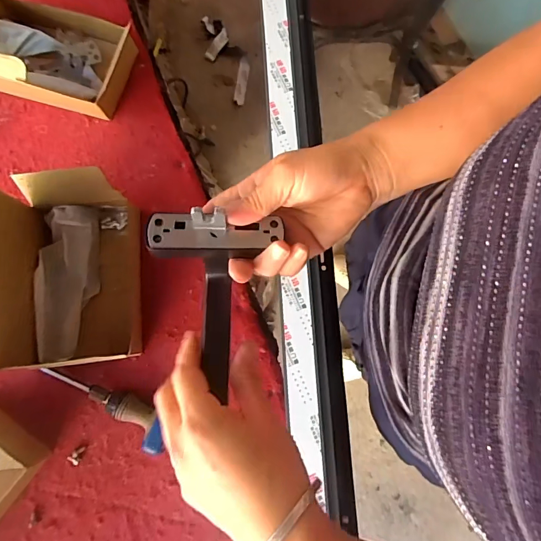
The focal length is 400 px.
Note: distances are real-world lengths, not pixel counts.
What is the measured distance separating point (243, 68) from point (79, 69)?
3.291ft

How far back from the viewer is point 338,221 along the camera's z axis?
30.7 cm

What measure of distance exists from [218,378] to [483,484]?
0.223 meters

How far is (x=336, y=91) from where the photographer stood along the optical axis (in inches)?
54.63

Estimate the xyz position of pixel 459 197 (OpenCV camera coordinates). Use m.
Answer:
(0.104, -0.040, 0.208)

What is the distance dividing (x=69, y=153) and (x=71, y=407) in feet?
1.073

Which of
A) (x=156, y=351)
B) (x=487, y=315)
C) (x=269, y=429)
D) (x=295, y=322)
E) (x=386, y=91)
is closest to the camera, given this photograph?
(x=487, y=315)

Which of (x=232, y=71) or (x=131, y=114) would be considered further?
(x=232, y=71)

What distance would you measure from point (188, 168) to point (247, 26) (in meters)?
1.238

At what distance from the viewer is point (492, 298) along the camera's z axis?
0.585 feet

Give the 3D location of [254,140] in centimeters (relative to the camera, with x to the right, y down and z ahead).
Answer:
(-5.0, -45.3, 136.6)

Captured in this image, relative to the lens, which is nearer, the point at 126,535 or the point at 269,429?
the point at 269,429

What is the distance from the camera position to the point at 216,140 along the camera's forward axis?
4.596ft

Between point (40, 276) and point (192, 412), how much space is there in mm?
330

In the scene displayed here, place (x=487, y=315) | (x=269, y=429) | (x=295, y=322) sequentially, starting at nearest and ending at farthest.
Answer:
(x=487, y=315)
(x=269, y=429)
(x=295, y=322)

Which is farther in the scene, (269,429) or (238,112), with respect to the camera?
(238,112)

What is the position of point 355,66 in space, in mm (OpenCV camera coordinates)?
(328, -778, 1445)

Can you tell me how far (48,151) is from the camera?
56.0 cm

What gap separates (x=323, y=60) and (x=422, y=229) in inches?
50.66

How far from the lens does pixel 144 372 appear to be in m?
0.504

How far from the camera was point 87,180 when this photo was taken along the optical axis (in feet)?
1.523

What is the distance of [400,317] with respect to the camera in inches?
13.71

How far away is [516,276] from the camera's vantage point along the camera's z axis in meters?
0.172
